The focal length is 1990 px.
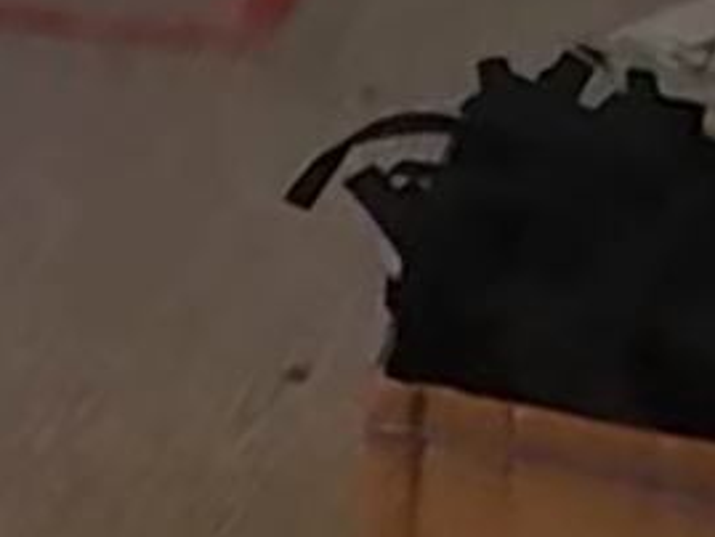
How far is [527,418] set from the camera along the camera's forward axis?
107.0 cm

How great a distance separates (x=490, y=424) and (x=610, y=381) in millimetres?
146

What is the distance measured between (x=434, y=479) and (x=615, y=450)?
0.10m

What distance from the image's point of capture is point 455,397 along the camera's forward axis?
1084 mm

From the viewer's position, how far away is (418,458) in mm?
1102

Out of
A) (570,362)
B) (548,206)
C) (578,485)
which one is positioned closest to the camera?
(578,485)

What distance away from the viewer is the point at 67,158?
1.93 metres

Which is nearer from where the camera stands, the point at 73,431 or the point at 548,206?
the point at 548,206

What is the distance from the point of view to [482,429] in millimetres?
1086

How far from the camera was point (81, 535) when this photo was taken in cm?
158.5

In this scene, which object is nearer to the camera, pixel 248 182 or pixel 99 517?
pixel 99 517

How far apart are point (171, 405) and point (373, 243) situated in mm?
222

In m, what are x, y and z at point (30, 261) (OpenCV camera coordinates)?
(-0.304, -0.006, 1.844)

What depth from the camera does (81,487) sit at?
5.297 ft

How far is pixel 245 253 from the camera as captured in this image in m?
1.79

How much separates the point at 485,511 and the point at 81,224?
84.9 cm

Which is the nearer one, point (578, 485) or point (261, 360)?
point (578, 485)

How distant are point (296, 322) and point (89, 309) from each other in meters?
0.20

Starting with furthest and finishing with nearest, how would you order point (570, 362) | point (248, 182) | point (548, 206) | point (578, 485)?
point (248, 182) > point (548, 206) > point (570, 362) > point (578, 485)

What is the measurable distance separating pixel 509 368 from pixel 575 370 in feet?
0.15

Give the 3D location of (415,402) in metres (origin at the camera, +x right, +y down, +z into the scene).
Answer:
(0.032, 0.073, 1.094)

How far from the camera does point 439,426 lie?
1.09 metres

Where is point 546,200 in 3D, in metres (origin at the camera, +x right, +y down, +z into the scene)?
(0.127, -0.046, 1.342)
